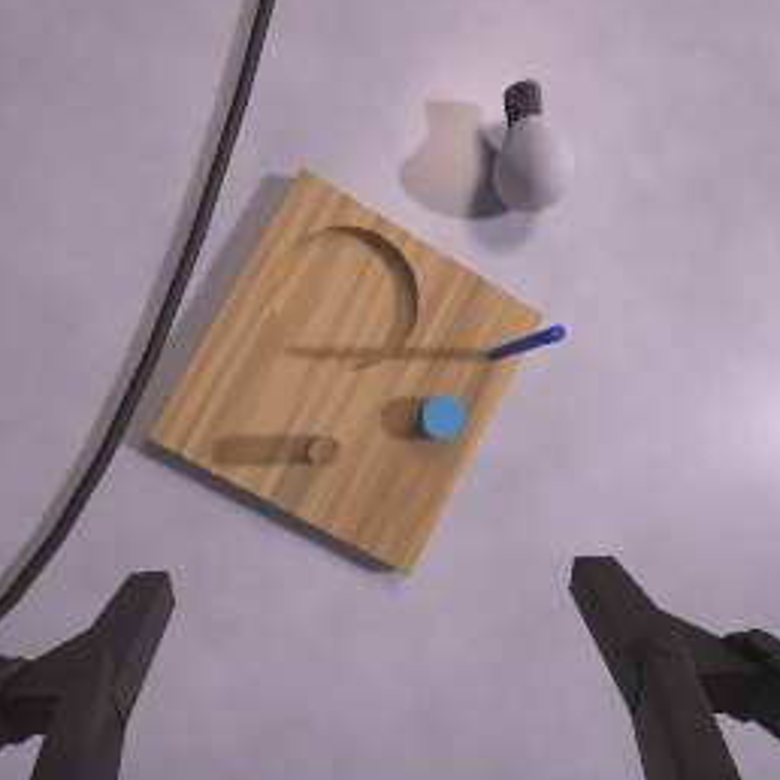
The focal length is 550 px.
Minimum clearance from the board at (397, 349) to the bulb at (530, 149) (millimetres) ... 29
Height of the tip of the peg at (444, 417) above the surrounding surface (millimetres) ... 9
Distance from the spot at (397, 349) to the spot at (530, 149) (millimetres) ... 84
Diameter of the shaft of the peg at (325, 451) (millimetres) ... 11
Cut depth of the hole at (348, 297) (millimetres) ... 5
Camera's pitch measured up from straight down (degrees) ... 13
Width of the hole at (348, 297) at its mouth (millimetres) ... 54
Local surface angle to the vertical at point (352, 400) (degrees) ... 90
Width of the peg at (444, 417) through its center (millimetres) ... 16
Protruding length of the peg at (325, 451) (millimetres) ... 21
